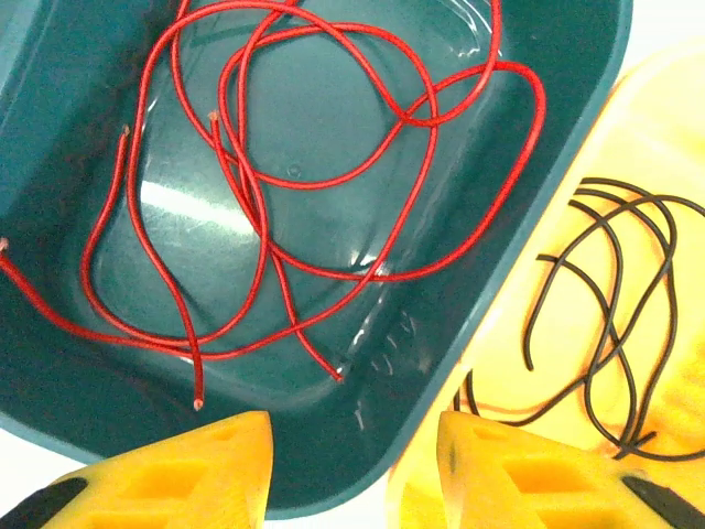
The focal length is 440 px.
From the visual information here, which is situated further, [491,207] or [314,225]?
[314,225]

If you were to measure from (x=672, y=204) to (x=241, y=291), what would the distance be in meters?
0.22

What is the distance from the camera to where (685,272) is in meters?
0.23

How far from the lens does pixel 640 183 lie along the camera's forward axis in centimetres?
22.0

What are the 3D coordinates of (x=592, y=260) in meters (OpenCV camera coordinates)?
(0.125, -0.004, 0.225)

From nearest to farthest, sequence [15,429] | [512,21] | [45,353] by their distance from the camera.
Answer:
[15,429], [45,353], [512,21]

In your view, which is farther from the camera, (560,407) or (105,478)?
(560,407)

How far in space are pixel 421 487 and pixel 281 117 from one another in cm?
19.6

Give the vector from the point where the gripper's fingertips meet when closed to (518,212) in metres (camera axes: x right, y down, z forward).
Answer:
(0.059, -0.056, 0.062)

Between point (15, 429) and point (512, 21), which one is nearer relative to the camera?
point (15, 429)

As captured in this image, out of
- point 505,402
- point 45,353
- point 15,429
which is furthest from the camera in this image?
point 505,402

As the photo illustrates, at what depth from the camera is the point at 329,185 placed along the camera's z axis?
0.649 feet

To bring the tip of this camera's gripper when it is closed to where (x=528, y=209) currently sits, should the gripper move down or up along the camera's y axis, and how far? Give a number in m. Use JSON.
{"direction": "up", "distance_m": 0.056}

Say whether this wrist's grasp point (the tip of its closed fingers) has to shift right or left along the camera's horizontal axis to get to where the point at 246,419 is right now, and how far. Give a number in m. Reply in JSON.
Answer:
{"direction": "left", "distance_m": 0.021}

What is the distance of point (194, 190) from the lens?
192 millimetres

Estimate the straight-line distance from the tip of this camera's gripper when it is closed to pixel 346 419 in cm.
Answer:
10.6

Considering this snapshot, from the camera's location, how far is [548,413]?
0.24 m

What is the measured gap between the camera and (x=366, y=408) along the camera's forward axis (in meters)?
0.19

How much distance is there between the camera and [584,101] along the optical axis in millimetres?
149

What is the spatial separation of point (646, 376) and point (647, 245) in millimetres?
75

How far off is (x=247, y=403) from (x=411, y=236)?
113 mm

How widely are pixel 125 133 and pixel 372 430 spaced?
159 millimetres

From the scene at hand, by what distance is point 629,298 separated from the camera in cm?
23.1

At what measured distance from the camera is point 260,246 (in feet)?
0.64

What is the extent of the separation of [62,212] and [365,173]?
126mm

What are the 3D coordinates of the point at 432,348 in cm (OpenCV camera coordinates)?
(3.0, 3.0, 16.5)

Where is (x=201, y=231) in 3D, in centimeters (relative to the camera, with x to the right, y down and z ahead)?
(-6.9, -1.7, 19.6)
